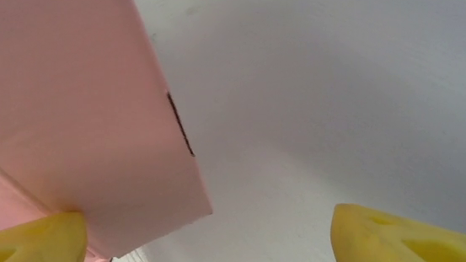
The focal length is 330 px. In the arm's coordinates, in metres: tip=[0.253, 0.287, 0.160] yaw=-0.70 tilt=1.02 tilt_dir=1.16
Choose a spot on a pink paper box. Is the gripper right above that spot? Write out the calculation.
Pink paper box: at (53, 118)
Spot straight below the gripper: (299, 250)
Gap right in the image ≈ -0.015 m
Gap up in the image ≈ 0.016 m
Image right, in the arm's axes = (cos(yaw), sin(yaw)) = (cos(-0.70), sin(-0.70)) = (0.765, -0.644)
Image up, in the arm's axes = (-sin(yaw), cos(yaw)) = (0.644, 0.765)
Move = gap right * image right + gap up * image up = -0.015 * (0.765, -0.644) + 0.016 * (0.644, 0.765) = (-0.001, 0.022) m
New position = tip + move = (0.253, 0.287) + (-0.001, 0.022) = (0.252, 0.309) m
Length of the move = sqrt((-0.001)^2 + 0.022^2) = 0.022 m
Lined up (within 0.02 m)? 0.022 >= 0.02, so no
